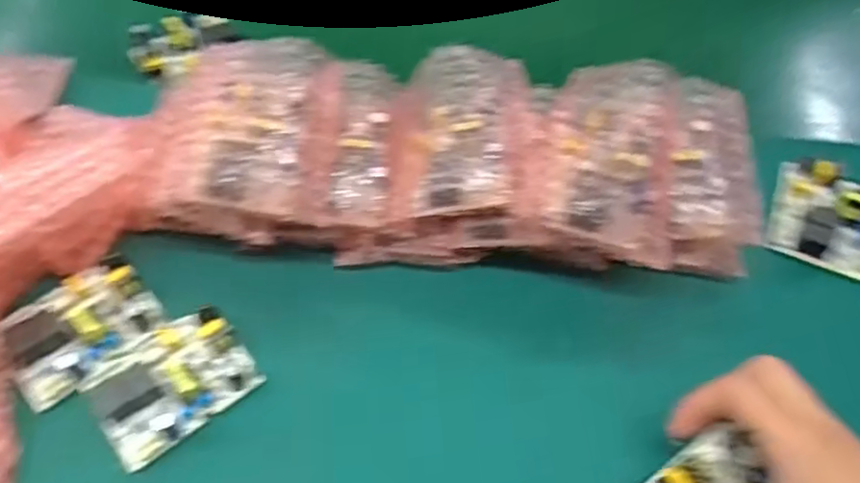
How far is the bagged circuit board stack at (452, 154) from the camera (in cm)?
42.2
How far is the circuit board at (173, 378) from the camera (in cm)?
36.5
